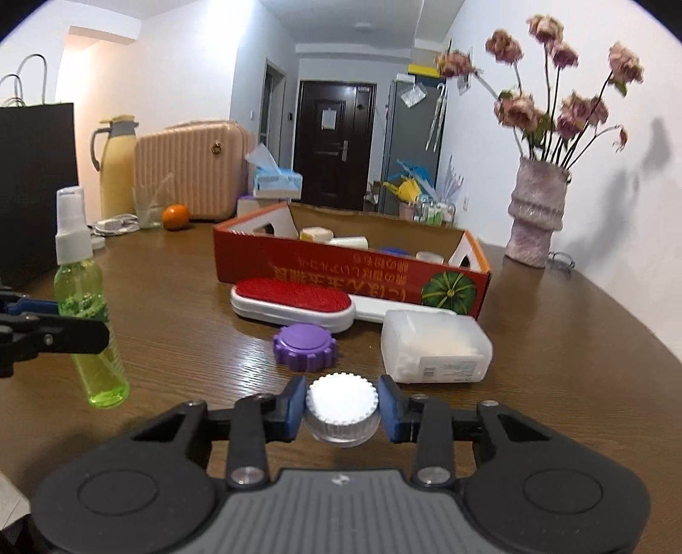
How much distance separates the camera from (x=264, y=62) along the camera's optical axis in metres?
2.71

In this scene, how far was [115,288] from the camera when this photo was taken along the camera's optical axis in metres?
0.35

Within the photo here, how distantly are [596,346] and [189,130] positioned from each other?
2.848ft

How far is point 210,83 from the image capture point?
2.23 m

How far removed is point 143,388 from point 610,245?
0.88m

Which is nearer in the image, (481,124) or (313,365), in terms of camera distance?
(313,365)

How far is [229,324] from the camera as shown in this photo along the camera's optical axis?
0.31 metres

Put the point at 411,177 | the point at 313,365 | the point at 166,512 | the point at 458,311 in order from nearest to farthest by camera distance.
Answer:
1. the point at 166,512
2. the point at 313,365
3. the point at 458,311
4. the point at 411,177

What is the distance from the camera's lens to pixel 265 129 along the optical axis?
11.474 feet

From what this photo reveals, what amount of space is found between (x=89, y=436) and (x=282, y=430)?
17.6cm

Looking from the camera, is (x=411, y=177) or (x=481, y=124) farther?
(x=411, y=177)

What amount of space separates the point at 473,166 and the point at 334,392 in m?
2.04

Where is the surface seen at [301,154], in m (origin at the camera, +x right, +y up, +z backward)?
(-0.638, 2.389, -4.506)

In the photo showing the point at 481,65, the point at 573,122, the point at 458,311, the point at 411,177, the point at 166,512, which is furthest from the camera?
the point at 411,177

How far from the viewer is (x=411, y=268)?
1.058 ft

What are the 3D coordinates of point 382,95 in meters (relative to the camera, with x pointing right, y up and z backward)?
(0.606, 3.188, -3.965)

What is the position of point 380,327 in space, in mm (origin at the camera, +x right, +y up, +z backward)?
(38, -20, -325)

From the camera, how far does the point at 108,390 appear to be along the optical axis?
0.14 meters

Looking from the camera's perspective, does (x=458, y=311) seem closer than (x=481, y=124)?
Yes

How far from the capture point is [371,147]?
14.300 ft

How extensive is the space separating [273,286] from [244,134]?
516mm

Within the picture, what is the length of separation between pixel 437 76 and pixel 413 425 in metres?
3.51

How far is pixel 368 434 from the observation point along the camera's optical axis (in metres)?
0.13
